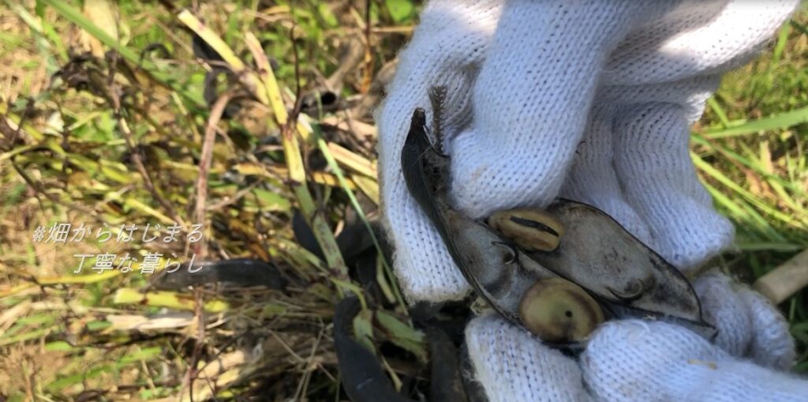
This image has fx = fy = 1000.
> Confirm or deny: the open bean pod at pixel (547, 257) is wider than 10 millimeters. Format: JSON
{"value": true}
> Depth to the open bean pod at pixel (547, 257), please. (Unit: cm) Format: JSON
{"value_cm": 20.8}
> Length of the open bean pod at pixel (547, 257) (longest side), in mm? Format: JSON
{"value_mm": 72}
